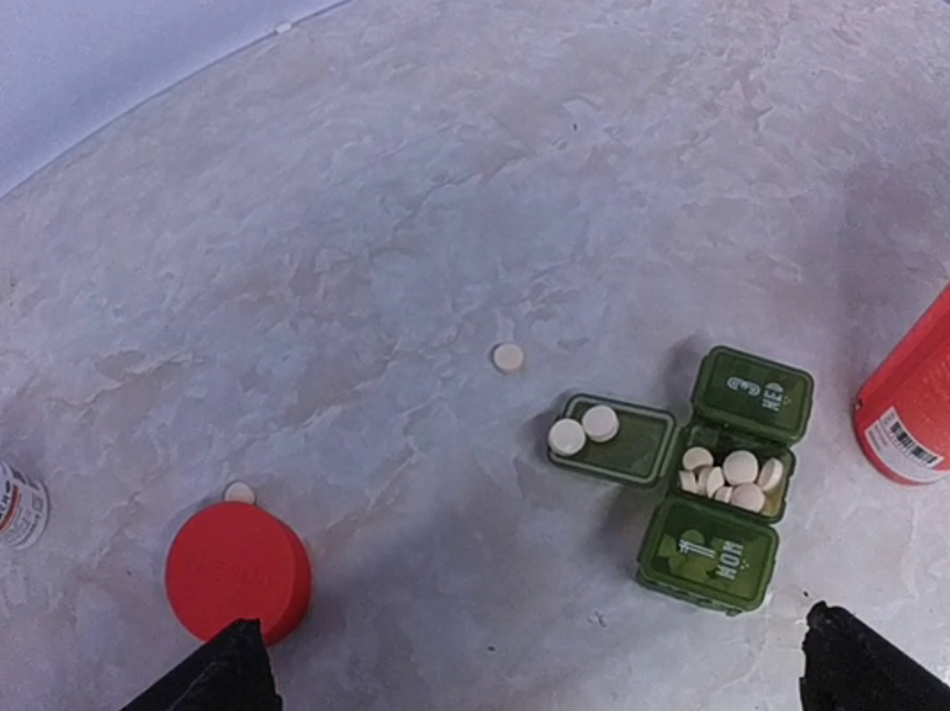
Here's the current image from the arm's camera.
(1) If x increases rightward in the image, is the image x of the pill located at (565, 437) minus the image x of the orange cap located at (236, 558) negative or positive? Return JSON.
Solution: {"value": "positive"}
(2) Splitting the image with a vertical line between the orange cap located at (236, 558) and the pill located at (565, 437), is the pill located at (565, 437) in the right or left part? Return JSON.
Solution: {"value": "right"}
